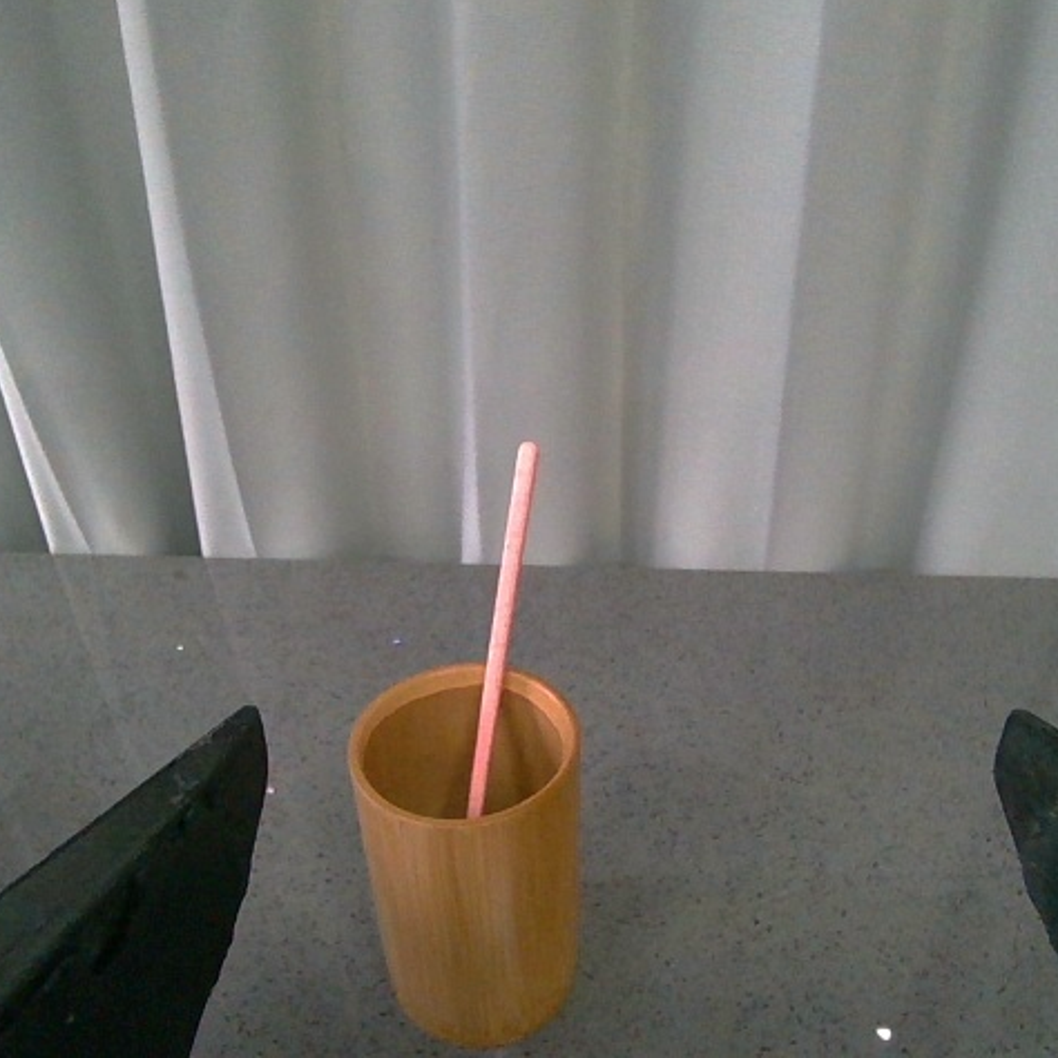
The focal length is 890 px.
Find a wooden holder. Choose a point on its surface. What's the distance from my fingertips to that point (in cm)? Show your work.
Where the fingertips would meet: at (610, 733), depth ≈ 10.0 cm
Wooden holder: at (478, 896), depth ≈ 29.9 cm
Forward = object depth − fingertip depth = 29.9 − 10.0 = 19.9 cm
Right of the fingertips ≈ -2.9 cm
Down from the fingertips ≈ 10.0 cm
Straight-line distance = √(forward² + right² + down²) = √(19.9² + (-2.9)² + 10.0²) = 22.5 cm
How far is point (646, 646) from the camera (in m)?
0.581
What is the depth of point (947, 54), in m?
0.479
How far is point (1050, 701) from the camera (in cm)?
52.9
